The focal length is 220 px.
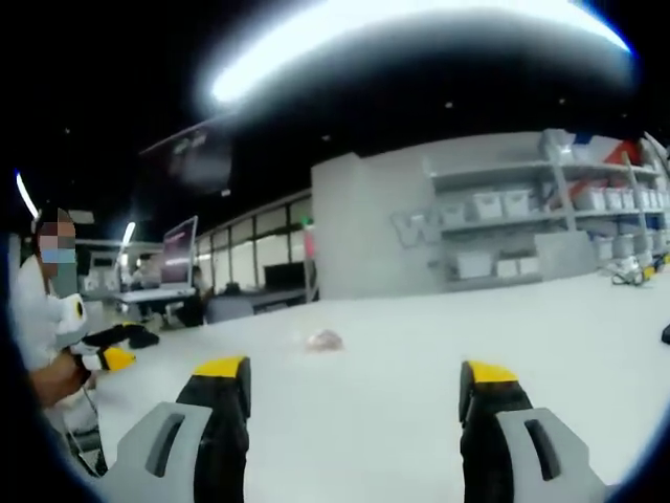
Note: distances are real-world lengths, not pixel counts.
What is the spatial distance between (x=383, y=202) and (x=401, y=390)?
2930mm

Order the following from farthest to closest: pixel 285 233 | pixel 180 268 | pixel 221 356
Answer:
pixel 285 233 > pixel 180 268 > pixel 221 356

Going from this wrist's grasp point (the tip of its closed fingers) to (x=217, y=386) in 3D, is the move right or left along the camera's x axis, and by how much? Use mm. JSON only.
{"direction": "left", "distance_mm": 67}

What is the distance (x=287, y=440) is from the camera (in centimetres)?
14.5

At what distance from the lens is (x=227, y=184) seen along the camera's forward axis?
608mm

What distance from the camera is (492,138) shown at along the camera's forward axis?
233.3 centimetres

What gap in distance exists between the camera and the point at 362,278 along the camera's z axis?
9.633ft

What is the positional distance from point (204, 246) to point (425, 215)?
536.7 centimetres

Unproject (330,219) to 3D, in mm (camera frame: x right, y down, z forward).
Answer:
(-280, -564, 3112)

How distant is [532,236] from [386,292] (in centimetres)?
209.0

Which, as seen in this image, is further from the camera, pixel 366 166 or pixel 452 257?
pixel 366 166

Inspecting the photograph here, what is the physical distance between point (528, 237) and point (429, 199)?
143.4cm

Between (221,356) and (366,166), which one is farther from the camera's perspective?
(366,166)

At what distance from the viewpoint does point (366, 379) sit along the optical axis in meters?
0.274

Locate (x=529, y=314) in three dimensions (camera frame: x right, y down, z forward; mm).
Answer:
(450, 140, 409)

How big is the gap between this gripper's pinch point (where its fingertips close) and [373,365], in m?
0.231

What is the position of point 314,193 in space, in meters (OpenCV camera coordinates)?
(-0.531, -0.988, 3.196)

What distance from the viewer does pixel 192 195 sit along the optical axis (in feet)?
1.966

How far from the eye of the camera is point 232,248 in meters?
4.629

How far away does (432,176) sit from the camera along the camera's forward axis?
6.952 feet

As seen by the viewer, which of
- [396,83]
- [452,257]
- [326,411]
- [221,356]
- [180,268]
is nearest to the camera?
[326,411]

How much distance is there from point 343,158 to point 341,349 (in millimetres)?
3178

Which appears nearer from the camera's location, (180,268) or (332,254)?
(180,268)

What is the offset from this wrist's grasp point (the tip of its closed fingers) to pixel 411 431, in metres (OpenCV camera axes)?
(0.045, 0.101, 0.023)

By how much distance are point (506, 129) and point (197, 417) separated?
3594mm

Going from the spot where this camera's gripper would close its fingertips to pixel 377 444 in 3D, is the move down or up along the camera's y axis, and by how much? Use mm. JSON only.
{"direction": "down", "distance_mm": 102}

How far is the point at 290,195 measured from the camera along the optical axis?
4024 millimetres
